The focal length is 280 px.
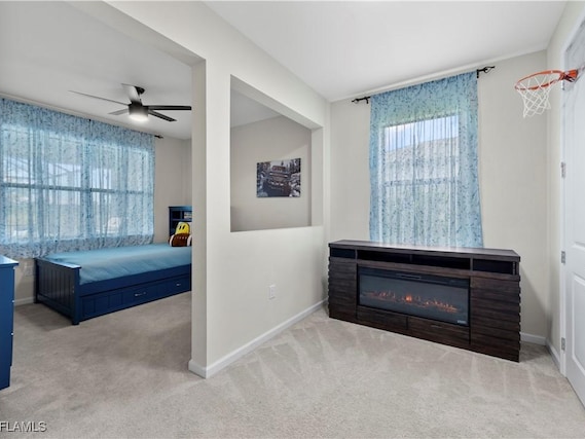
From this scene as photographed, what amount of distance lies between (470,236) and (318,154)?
201 cm

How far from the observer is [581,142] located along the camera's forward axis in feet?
5.53

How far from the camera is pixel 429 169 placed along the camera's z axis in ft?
9.81

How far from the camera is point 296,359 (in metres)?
2.32

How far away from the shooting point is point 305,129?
391cm

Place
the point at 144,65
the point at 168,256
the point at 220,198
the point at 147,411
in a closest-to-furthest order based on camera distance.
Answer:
the point at 147,411 → the point at 220,198 → the point at 144,65 → the point at 168,256

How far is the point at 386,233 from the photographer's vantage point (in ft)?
10.8

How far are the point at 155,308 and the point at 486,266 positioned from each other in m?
3.76

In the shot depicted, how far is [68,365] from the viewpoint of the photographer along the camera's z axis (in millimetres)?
2301

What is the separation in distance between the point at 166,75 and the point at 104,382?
2973 millimetres

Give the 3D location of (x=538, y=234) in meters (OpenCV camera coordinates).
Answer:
(2.30, 0.14, 2.49)

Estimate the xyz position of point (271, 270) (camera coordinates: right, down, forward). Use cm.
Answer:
(-20, 52, 282)

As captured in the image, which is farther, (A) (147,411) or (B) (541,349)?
(B) (541,349)

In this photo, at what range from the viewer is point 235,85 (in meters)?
2.47

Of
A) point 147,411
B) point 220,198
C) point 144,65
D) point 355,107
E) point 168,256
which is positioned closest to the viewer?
point 147,411

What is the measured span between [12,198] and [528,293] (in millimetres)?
6062

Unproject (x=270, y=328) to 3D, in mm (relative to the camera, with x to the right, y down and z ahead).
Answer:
(-204, 1077, 2766)

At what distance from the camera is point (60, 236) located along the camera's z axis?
418 centimetres

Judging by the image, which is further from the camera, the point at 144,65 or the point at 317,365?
the point at 144,65

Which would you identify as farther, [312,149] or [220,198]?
[312,149]

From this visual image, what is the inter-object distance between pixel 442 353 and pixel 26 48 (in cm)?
463

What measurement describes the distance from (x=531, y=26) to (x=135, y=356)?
14.1 feet

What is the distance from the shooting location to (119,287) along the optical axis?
359 cm
